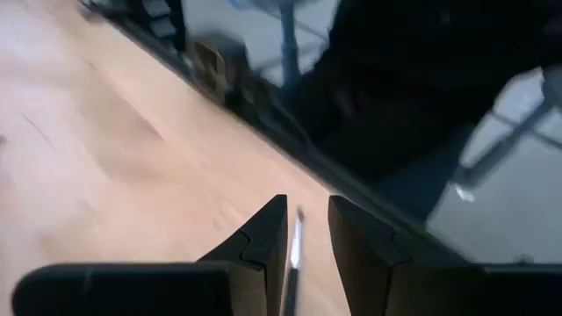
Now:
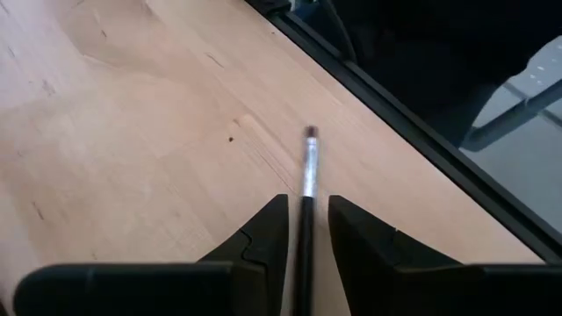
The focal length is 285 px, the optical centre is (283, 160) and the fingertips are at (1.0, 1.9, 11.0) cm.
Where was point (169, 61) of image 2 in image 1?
[169, 169]
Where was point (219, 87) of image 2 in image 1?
[208, 187]
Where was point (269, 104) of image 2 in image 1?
[246, 196]
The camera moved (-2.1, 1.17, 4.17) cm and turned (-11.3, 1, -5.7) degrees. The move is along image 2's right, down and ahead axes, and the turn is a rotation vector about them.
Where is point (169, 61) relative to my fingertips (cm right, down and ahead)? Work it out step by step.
In image 1: (169, 169)
Lens distortion: small
Corrected for the turn = (169, 169) rotated by (11.3, -1, 5.7) degrees = (164, 100)
Shift in y = 100 − 61 = 39 px
Pixels from centre = 100 − 160 = -60 px
Depth = (focal length × move down − pixels from centre × move ahead) ÷ shift = (285 × 1.17 − (-60) × 4.17) ÷ 39 = (333.45 − (-250.2)) ÷ 39 = 583.65 ÷ 39 = 15.0 cm
Right of the camera = (x − centre x) × depth ÷ focal length = (169 − 283) × 15.0 ÷ 285 = -6.0 cm
Down from the camera = (y − centre y) × depth ÷ focal length = (61 − 160) × 15.0 ÷ 285 = -5.2 cm
Offset = (right, down, depth) − fingertips = (-6.0, -5.2, 15.0) − (1.0, 1.9, 11.0) = (-7.0, -7.1, 4.0) cm
Would the fingertips close on that exact spot? no
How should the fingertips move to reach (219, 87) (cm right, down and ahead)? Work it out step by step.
In image 1: (208, 187)
Lens distortion: small
Corrected for the turn = (208, 187) rotated by (11.3, -1, 5.7) degrees = (203, 123)
Shift in y = 123 − 87 = 36 px
Pixels from centre = 123 − 160 = -37 px
Depth = (focal length × move down − pixels from centre × move ahead) ÷ shift = (285 × 1.17 − (-37) × 4.17) ÷ 36 = (333.45 − (-154.29)) ÷ 36 = 487.74 ÷ 36 = 13.5 cm
Right of the camera = (x − centre x) × depth ÷ focal length = (219 − 283) × 13.5 ÷ 285 = -3.0 cm
Down from the camera = (y − centre y) × depth ÷ focal length = (87 − 160) × 13.5 ÷ 285 = -3.5 cm
Offset = (right, down, depth) − fingertips = (-3.0, -3.5, 13.5) − (1.0, 1.9, 11.0) = (-4.0, -5.4, 2.5) cm
Would the fingertips close on that exact spot? no
